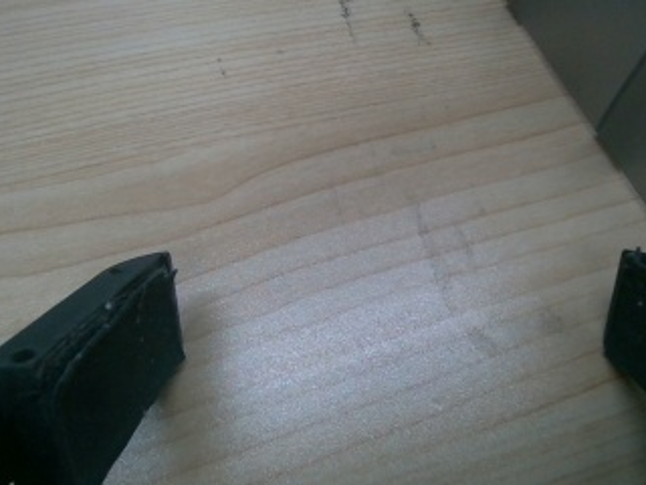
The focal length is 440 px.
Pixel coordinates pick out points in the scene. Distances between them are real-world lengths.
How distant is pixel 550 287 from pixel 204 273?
3.31 inches

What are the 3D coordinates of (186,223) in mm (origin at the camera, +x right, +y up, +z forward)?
(-35, 5, 117)

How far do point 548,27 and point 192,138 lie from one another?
0.112 metres

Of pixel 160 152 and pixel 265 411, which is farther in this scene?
pixel 160 152

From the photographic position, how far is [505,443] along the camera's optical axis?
0.290ft

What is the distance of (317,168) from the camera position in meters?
0.122

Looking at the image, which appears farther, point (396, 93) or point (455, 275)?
point (396, 93)

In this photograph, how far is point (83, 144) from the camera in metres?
0.130

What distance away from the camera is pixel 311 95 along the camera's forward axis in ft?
0.439

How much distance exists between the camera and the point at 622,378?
9.2 centimetres

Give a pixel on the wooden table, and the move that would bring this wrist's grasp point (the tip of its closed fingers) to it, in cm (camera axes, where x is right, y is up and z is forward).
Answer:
[271, 152], offset (-3.0, 3.3, 1.2)

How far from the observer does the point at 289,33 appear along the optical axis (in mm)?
147

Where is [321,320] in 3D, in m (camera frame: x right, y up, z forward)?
(0.000, -0.018, 0.103)

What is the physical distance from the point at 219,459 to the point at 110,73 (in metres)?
0.120

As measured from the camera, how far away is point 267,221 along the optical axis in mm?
115

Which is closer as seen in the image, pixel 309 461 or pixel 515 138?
pixel 309 461

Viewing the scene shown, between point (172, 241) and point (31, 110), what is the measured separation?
0.225 ft

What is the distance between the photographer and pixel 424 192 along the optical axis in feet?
0.381
